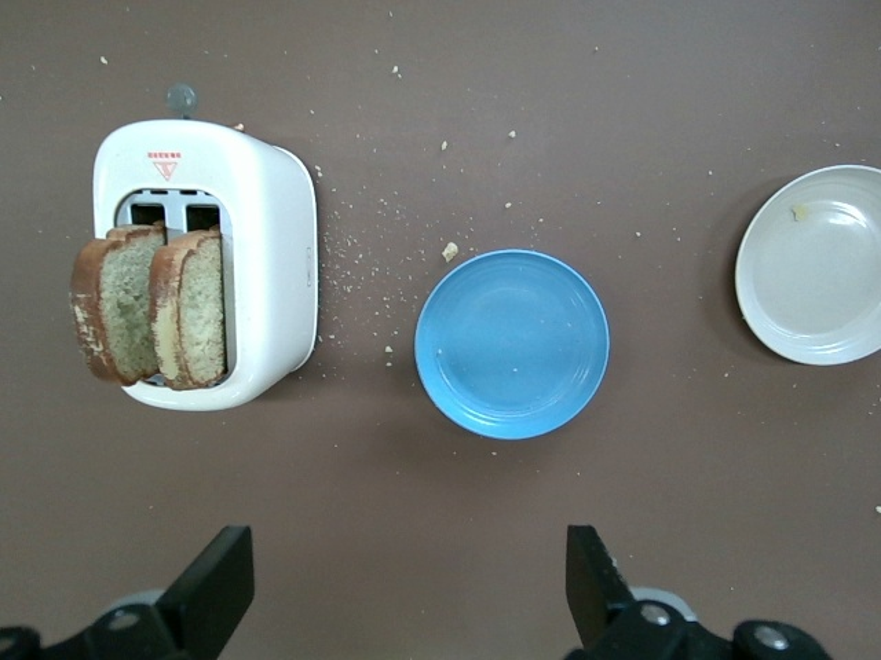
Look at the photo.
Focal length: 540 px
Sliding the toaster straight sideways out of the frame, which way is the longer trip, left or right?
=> right
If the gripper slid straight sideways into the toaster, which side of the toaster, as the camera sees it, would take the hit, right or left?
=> right
